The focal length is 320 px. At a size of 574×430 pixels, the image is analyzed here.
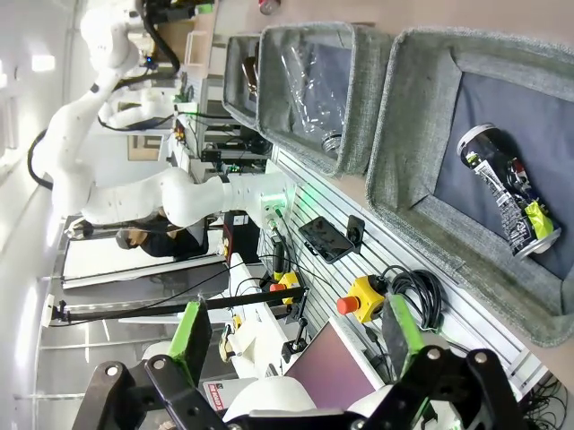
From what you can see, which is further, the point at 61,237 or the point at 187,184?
the point at 61,237

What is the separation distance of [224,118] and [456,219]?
2.175 m

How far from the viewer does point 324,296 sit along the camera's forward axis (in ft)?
2.933

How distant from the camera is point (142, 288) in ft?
11.853

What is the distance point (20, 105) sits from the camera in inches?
98.41

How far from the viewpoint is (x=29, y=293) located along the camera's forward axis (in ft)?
8.452

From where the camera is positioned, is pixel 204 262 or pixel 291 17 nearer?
pixel 291 17

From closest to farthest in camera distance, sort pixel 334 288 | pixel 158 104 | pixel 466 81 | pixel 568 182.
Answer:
pixel 568 182, pixel 466 81, pixel 334 288, pixel 158 104

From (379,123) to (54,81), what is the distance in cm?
455.1

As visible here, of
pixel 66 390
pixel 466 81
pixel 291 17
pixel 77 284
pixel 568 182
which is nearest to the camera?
pixel 568 182

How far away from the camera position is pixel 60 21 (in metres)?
3.003

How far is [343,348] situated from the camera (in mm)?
740

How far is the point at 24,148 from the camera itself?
8.747 feet

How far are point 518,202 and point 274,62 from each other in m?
0.527

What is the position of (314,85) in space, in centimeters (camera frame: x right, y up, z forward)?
(5.3, 27.0, 60.8)

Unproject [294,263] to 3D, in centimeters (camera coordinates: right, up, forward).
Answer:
(2.2, -13.4, 102.7)

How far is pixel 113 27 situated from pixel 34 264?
3.306m

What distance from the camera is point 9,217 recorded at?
7.775ft

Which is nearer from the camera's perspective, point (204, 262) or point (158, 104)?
point (158, 104)

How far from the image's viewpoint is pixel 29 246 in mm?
2698

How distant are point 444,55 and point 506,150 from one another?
144 millimetres

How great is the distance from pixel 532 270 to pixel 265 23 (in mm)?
875

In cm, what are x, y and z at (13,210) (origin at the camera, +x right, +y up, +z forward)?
(-275.7, 10.6, 245.1)
